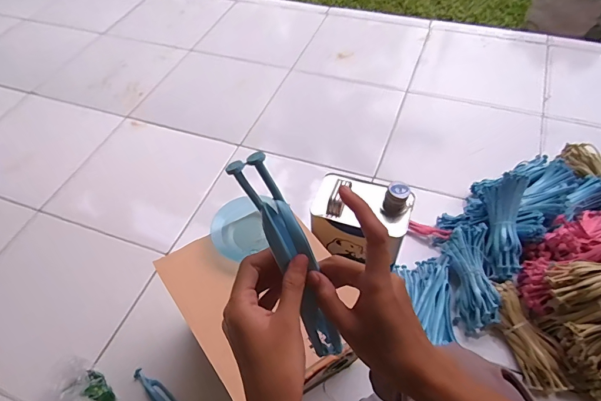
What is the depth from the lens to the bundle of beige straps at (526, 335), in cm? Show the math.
Edges: (502, 283), (555, 393)
Actual size across the line of sight ≈ 23.7 cm
Size in the image = √((555 - 502)² + (393 - 283)²) = 122 px
Focal length ≈ 380 px
Distance = focal length · actual size / size in the image = 380 · 23.7 / 122 = 73.8 cm
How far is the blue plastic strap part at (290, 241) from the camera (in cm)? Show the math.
Edges: (245, 161), (338, 353)
Actual size across the line of sight ≈ 16.9 cm
Size in the image = √((338 - 245)² + (353 - 161)²) = 213 px
Distance = focal length · actual size / size in the image = 380 · 16.9 / 213 = 30.2 cm
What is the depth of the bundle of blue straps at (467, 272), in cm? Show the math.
Edges: (458, 225), (479, 332)
Actual size across the line of sight ≈ 22.6 cm
Size in the image = √((479 - 458)² + (332 - 225)²) = 109 px
Distance = focal length · actual size / size in the image = 380 · 22.6 / 109 = 78.8 cm
